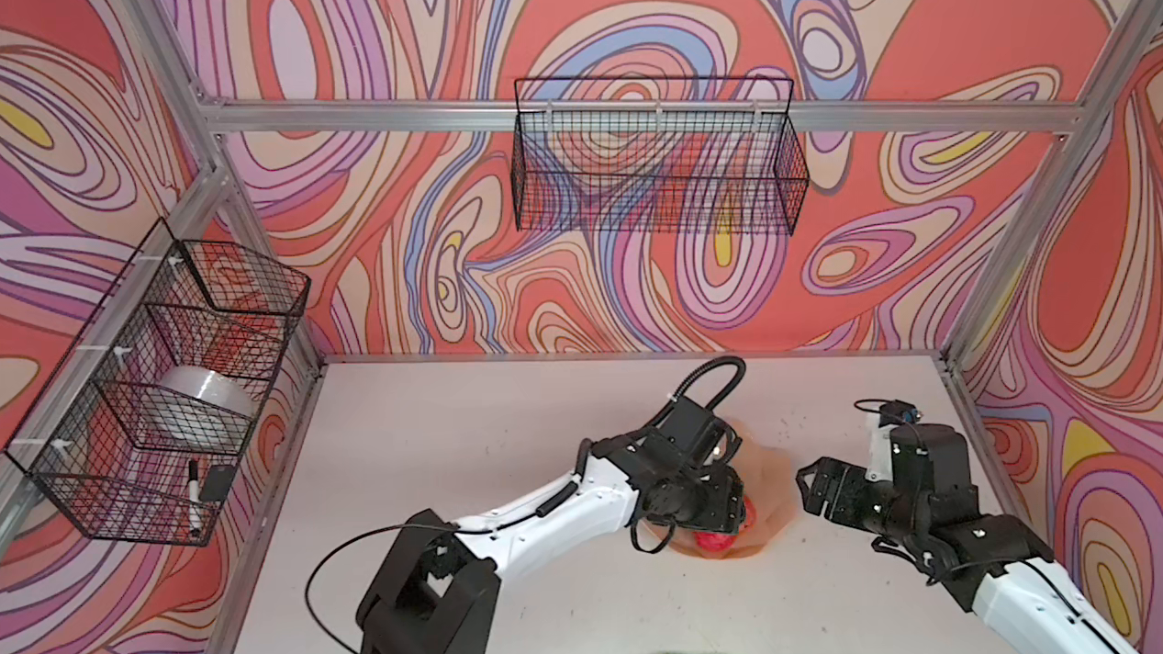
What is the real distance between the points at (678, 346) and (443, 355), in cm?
44.5
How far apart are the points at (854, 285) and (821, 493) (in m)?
0.567
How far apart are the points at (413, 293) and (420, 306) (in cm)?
2.7
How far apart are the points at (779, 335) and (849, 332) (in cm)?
13.0
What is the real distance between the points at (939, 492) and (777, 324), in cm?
67.6
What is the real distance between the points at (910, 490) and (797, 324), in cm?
65.1
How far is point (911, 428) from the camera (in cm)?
66.0
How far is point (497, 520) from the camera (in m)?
0.542
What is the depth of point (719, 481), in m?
0.798
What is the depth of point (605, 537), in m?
0.619
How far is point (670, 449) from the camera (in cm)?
70.8
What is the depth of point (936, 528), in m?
0.616
